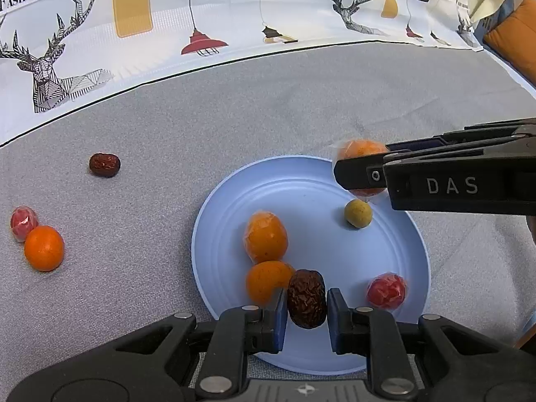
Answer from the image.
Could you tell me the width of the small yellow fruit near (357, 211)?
1 inch
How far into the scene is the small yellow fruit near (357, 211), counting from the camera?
11 inches
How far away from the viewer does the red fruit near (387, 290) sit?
9 inches
